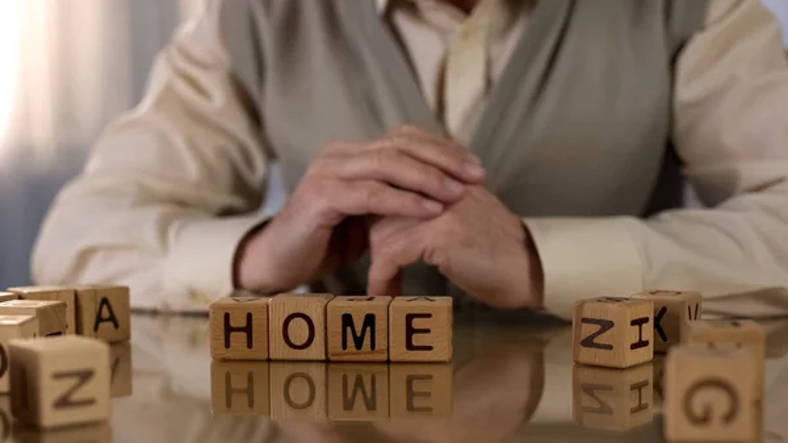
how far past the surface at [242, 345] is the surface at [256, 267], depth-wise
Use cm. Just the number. 14.4
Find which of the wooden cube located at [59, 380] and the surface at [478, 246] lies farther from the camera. surface at [478, 246]
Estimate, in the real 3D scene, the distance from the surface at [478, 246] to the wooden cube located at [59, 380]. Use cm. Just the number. 24.9
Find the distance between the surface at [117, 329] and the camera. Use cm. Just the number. 62.9
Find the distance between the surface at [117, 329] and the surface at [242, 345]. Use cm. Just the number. 9.3
